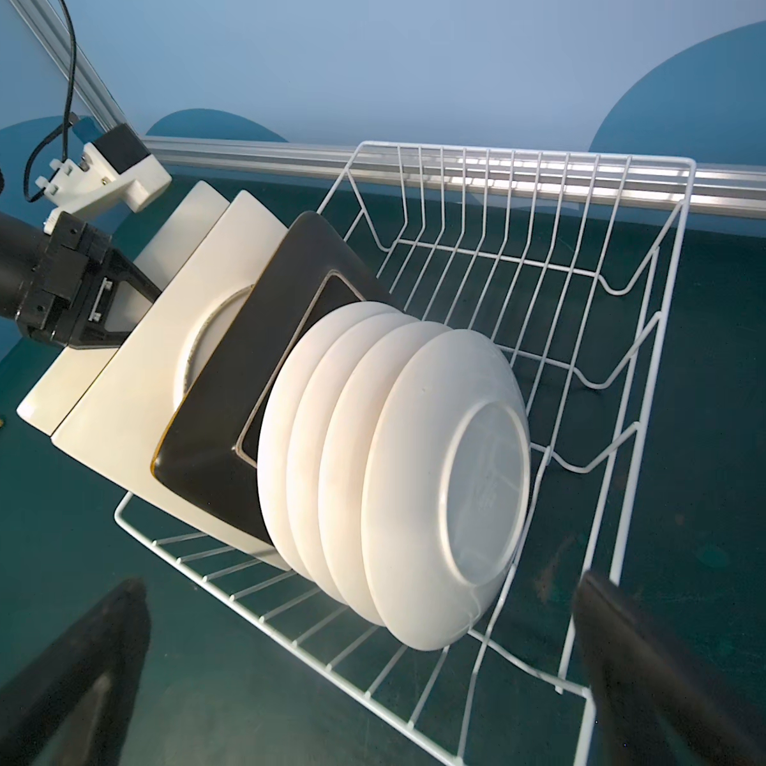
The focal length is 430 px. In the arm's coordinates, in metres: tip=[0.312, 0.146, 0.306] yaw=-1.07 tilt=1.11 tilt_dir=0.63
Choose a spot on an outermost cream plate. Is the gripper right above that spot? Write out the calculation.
Outermost cream plate: at (46, 404)
Going straight down, the gripper lands at: (434, 648)
Gap right in the picture ≈ -0.218 m
Gap up in the picture ≈ 0.119 m
Picture right, in the arm's axes = (cos(yaw), sin(yaw)) = (cos(-1.07), sin(-1.07)) = (0.480, -0.877)
Picture up, in the arm's axes = (-sin(yaw), cos(yaw)) = (0.877, 0.480)
Move = gap right · picture right + gap up · picture up = -0.218 · (0.480, -0.877) + 0.119 · (0.877, 0.480) = (0.000, 0.248) m
Target = tip + move = (0.312, 0.146) + (0.000, 0.248) = (0.312, 0.394) m
Distance to move = √(0.000² + 0.248²) = 0.248 m
Lined up (within 0.02 m)? 0.248 ≥ 0.02, so no
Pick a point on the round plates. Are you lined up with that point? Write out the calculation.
Round plates: at (431, 477)
Going straight down, the gripper lands at: (434, 648)
Gap right in the picture ≈ 0.013 m
Gap up in the picture ≈ 0.072 m
Picture right, in the arm's axes = (cos(yaw), sin(yaw)) = (cos(-1.07), sin(-1.07)) = (0.480, -0.877)
Picture up, in the arm's axes = (-sin(yaw), cos(yaw)) = (0.877, 0.480)
Move = gap right · picture right + gap up · picture up = 0.013 · (0.480, -0.877) + 0.072 · (0.877, 0.480) = (0.069, 0.023) m
Target = tip + move = (0.312, 0.146) + (0.069, 0.023) = (0.381, 0.169) m
Distance to move = √(0.069² + 0.023²) = 0.073 m
Lined up (within 0.02 m)? 0.073 ≥ 0.02, so no
